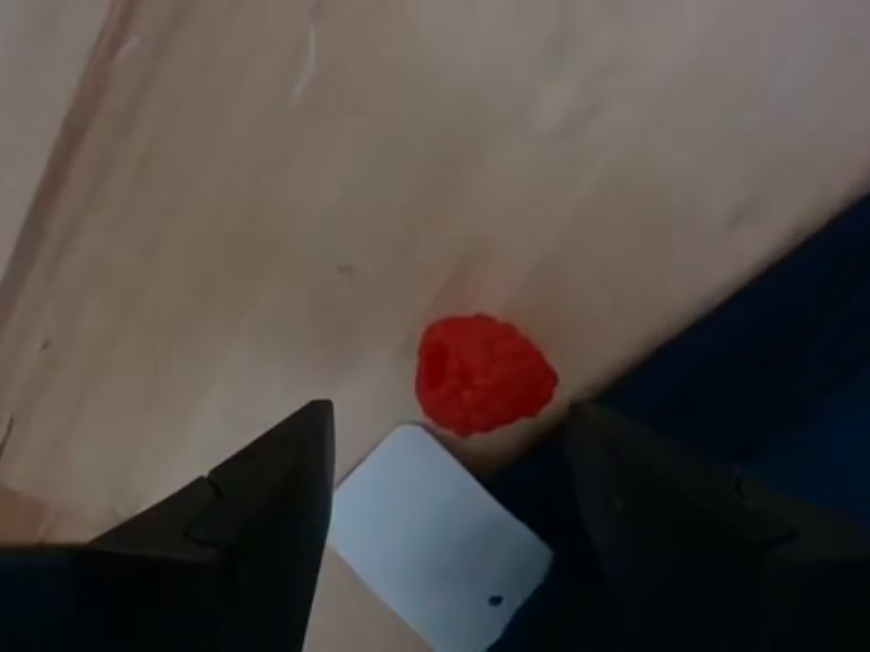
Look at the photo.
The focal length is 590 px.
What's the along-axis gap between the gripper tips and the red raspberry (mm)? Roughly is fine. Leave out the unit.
10
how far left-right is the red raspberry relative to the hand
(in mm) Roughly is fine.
7 right
